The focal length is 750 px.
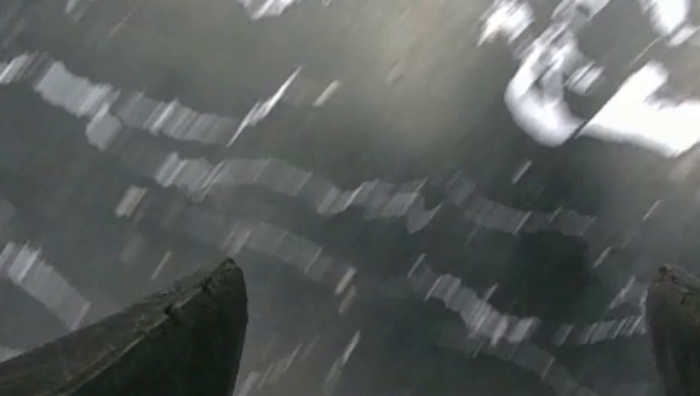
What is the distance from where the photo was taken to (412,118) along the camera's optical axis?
18.4cm

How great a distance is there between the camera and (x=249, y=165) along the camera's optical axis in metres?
0.194

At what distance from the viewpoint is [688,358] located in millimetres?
115

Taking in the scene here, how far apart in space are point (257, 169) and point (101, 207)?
43 millimetres

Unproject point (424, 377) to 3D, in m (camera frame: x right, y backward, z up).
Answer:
(0.020, -0.196, -0.047)

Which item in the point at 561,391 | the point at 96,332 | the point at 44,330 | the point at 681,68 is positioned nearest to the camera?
the point at 96,332

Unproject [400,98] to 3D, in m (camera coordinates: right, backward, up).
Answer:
(0.013, -0.184, 0.024)

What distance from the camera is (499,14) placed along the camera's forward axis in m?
0.176

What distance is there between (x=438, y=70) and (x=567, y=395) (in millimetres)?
89

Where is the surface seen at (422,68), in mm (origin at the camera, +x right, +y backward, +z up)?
(18, -182, 31)

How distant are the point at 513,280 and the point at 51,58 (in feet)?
0.423

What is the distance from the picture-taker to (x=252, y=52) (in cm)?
18.9

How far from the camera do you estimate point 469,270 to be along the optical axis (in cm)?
18.8

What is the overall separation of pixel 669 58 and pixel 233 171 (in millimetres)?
111

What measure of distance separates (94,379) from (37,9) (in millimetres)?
134

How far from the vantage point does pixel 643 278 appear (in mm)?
180

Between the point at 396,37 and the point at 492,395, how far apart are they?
0.310 ft

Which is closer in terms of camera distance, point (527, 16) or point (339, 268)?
point (527, 16)

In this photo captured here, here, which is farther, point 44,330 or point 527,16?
point 44,330

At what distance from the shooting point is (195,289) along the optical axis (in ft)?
0.421

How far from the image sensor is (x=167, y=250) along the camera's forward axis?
20.3 centimetres

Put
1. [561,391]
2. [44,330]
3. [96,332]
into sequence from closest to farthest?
[96,332] → [561,391] → [44,330]

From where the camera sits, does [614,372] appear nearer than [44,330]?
Yes
